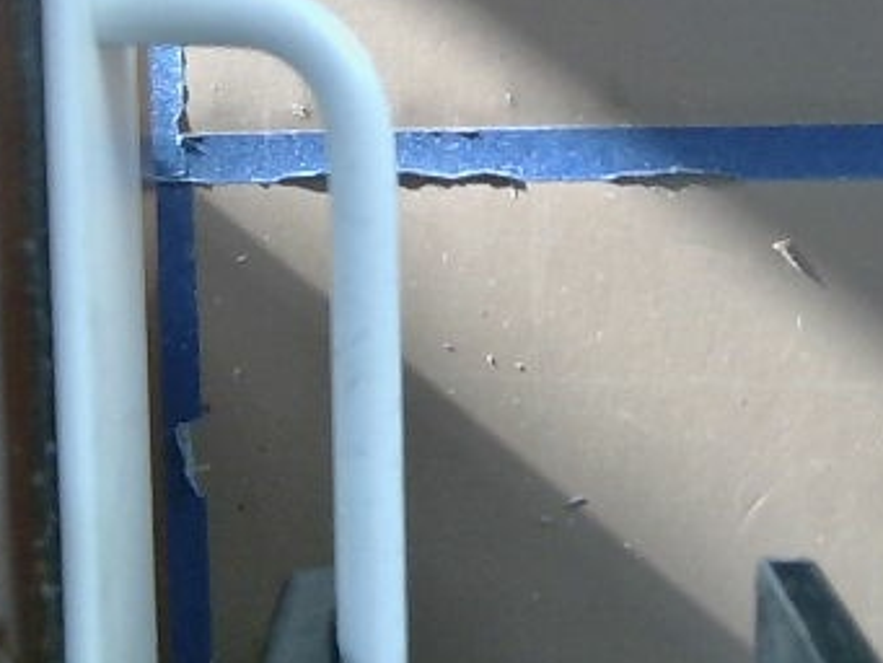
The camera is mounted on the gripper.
Operator: Would you say the white bar handle is left or right of the gripper?
Robot: Left.
